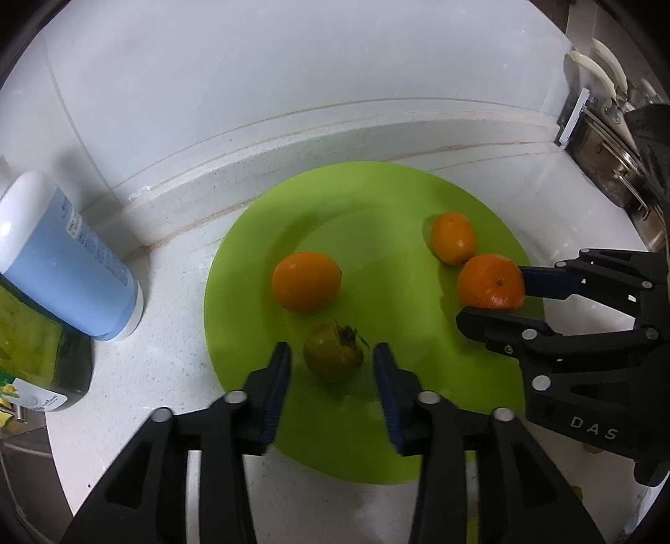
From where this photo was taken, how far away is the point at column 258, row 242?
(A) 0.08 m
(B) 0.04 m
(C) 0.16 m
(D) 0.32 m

(C)

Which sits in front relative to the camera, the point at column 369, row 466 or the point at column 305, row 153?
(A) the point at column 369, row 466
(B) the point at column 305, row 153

(A)

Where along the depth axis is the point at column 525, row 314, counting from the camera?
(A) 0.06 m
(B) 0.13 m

(B)

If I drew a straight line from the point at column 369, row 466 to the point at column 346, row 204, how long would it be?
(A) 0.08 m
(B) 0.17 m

(B)

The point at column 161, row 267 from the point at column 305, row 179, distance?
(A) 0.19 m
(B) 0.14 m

(B)

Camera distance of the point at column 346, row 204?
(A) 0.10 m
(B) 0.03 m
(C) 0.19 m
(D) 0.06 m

(C)

